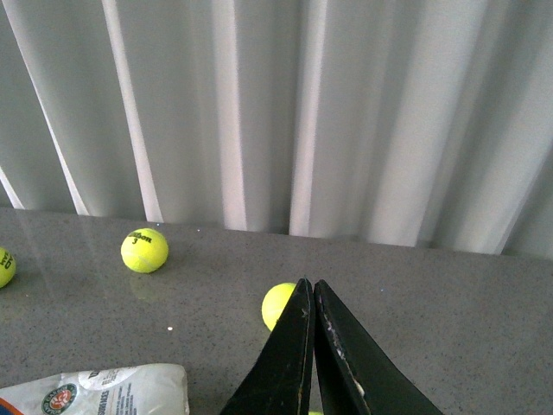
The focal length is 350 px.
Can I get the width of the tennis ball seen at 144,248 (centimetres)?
6.7

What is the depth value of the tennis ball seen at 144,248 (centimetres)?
51.1

